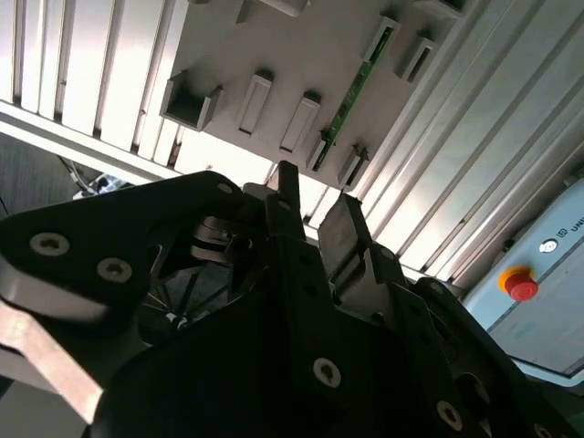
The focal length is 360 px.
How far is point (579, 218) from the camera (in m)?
0.347
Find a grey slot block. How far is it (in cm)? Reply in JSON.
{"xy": [301, 123], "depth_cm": 33.7}
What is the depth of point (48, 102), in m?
0.355
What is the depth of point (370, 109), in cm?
33.7
